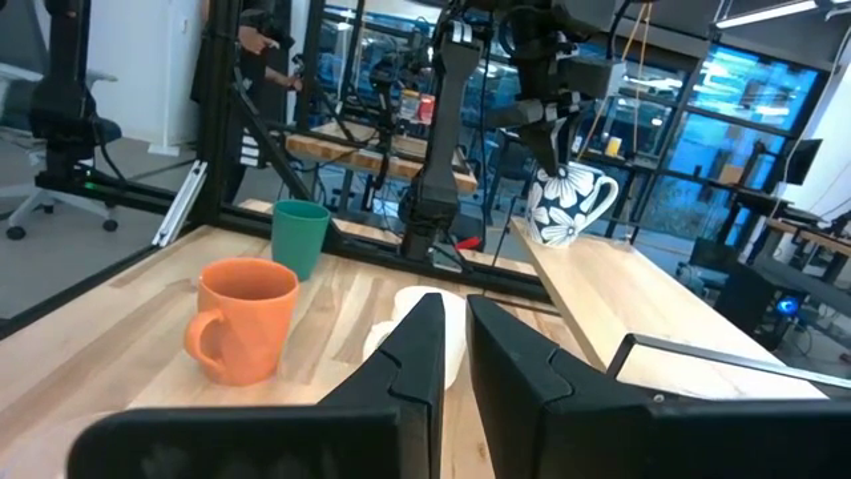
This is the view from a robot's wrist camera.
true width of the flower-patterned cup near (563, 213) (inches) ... 3.7
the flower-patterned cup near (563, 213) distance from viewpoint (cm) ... 53.8
